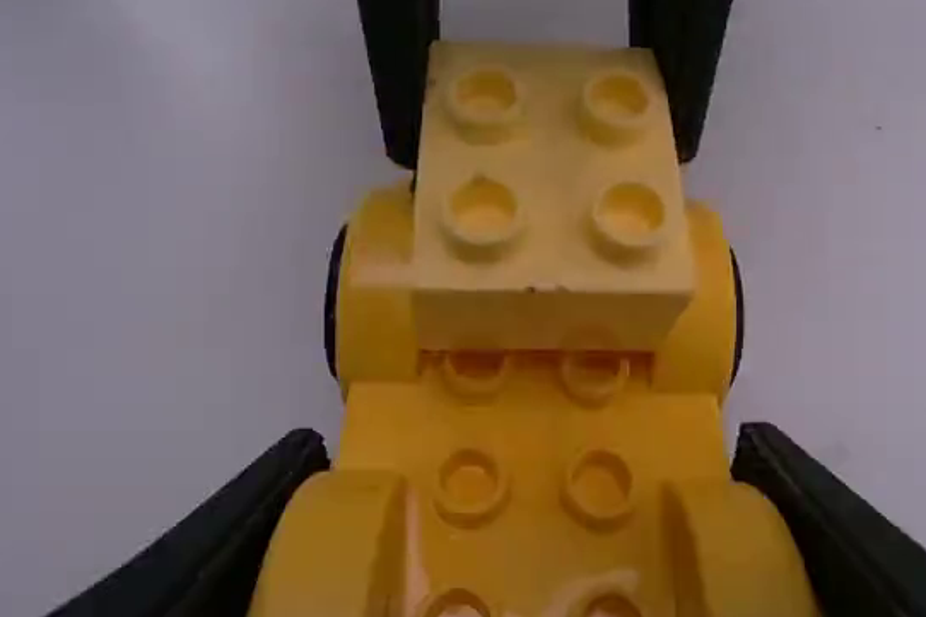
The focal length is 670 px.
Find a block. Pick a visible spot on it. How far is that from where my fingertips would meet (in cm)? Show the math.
Where the fingertips would meet: pixel (538, 465), depth: about 9.5 cm
Block: pixel (552, 245), depth: about 7.8 cm
Forward = object depth - fingertip depth = 7.8 - 9.5 = -1.7 cm
Right of the fingertips: about 0.2 cm
Down from the fingertips: about -3.2 cm
Distance = sqrt(forward^2 + right^2 + down^2) = sqrt((-1.7)^2 + 0.2^2 + (-3.2)^2) = 3.6 cm
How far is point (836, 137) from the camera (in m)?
0.17
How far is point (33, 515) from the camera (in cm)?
9.9
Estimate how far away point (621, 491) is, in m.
0.08
